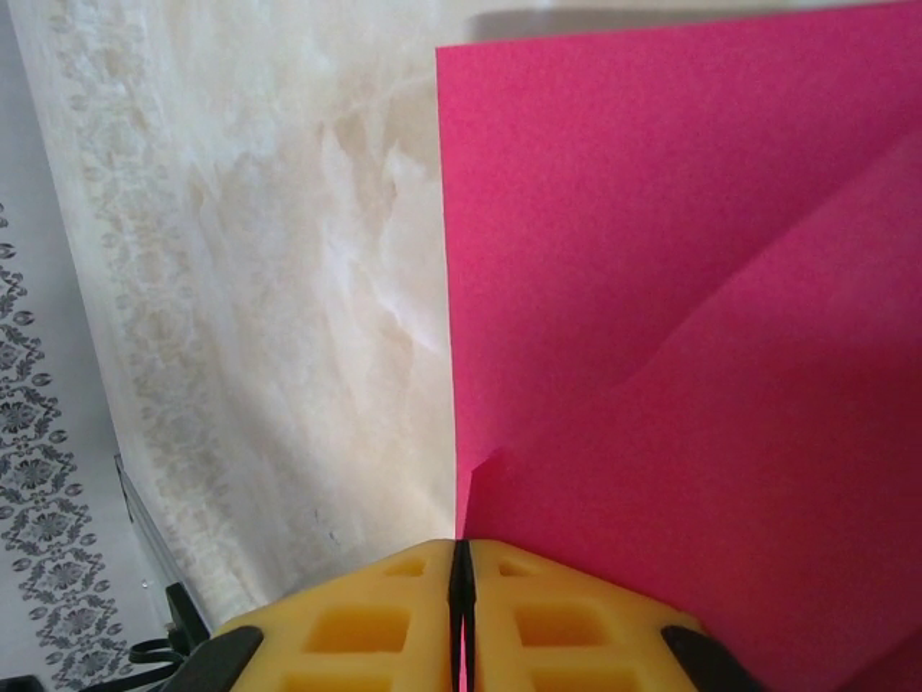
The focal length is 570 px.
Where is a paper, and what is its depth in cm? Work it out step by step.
Position in the image: (683, 208)
Opposite edges: (679, 28), (699, 616)
Apparent span = sqrt((699 - 679)^2 + (616 - 28)^2) = 588 px
Physical span ≈ 6.3 cm
Distance from the camera = focal length * physical span / apparent span = 570 * 6.3 / 588 = 6.1 cm
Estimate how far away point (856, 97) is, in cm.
4.5
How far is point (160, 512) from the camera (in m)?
0.41
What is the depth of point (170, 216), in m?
0.20
